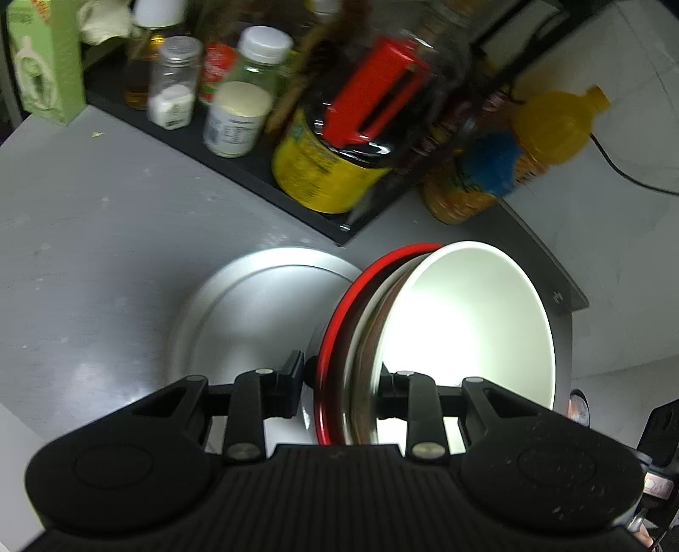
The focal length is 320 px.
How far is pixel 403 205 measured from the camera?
381mm

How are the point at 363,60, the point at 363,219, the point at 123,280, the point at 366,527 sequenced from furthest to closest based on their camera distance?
the point at 363,219, the point at 123,280, the point at 363,60, the point at 366,527

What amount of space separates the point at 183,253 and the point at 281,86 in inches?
6.45

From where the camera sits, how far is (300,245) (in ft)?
0.977

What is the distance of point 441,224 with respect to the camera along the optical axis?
1.334ft

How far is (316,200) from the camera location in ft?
0.876

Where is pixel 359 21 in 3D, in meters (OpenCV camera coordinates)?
(0.015, -0.192, 0.169)

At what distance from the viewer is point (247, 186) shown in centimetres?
27.8

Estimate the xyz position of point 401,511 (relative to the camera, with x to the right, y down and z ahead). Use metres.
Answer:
(0.011, 0.038, 0.043)

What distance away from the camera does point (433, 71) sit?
0.159 meters

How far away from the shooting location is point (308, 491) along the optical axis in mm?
48

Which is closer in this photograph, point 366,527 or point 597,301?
point 366,527

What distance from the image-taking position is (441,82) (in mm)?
170

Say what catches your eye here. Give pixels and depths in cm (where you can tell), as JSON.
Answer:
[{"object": "grey bench", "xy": [85, 238], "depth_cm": 20.3}, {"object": "green carton", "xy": [43, 55]}, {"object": "orange juice bottle", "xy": [548, 140], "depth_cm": 24.3}]

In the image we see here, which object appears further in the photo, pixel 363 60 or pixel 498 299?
pixel 498 299

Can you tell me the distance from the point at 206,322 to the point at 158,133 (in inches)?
7.52

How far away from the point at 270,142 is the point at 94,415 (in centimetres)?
29.1
